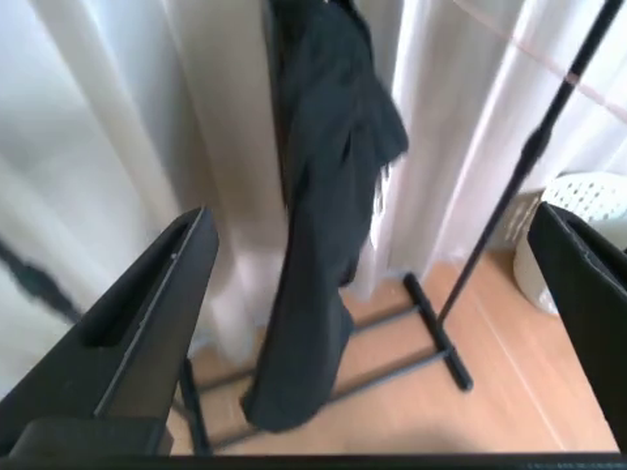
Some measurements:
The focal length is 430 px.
how far the surface at column 412, row 385 from the surface at column 592, row 179
Roughly is fine. Reply in plain English.
Answer: It's about 3 ft.
How far is the surface at column 592, row 179 from me, looking through this camera? Roughly is fine. Reply in plain English.
Answer: That's 4 ft.
The surface at column 222, row 443 — depth? Roughly is fine. Reply in plain English.
Answer: It's about 4 ft away.
Which is farther away in this picture, the surface at column 419, row 234 or the surface at column 65, row 172? Reply in plain English.
Answer: That's the surface at column 419, row 234.
camera to the surface at column 490, row 187 distance pls
Roughly is fine. Reply in plain English.
Answer: I'd say 4 ft.
